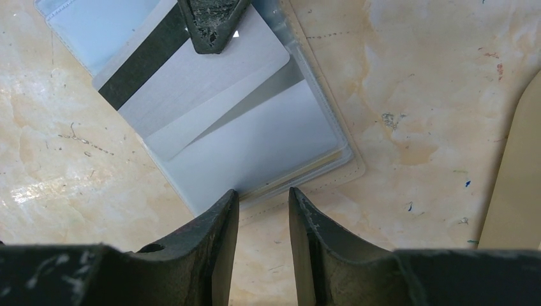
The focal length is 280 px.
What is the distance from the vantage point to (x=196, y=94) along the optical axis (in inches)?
5.23

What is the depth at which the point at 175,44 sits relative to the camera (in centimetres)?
12.4

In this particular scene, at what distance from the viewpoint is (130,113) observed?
0.138m

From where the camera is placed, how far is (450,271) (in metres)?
0.032

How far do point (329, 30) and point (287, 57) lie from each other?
2.4cm

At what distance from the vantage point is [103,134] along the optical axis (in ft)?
0.511

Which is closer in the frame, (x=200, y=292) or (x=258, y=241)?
(x=200, y=292)

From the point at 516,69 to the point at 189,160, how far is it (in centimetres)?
17.0

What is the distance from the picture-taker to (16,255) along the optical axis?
0.032m

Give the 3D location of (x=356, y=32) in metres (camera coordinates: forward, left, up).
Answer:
(0.130, -0.041, 0.058)

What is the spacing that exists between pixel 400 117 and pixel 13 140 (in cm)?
22.0

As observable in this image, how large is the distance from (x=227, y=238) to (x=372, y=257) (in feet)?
0.184

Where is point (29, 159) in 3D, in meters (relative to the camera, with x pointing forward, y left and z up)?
(0.164, 0.146, -0.002)

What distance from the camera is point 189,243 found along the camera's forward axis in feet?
0.249

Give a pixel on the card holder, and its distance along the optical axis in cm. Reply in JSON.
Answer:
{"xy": [268, 146], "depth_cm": 14.3}

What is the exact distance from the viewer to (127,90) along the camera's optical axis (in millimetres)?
133

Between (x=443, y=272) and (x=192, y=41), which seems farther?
(x=192, y=41)

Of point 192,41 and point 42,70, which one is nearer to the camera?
point 192,41
